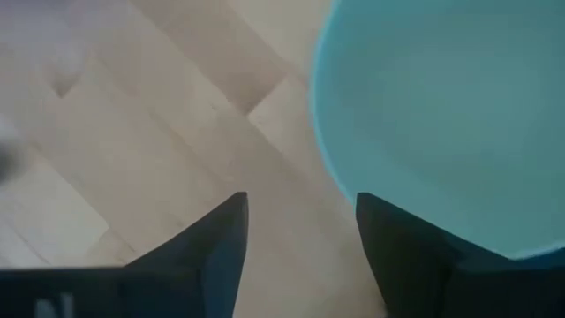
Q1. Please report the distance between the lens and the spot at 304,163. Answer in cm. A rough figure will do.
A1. Maybe 22 cm.

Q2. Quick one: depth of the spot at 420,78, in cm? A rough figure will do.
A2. That's 21 cm.

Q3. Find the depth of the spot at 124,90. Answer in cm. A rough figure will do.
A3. Its depth is about 23 cm.

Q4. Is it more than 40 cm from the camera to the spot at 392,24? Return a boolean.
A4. False

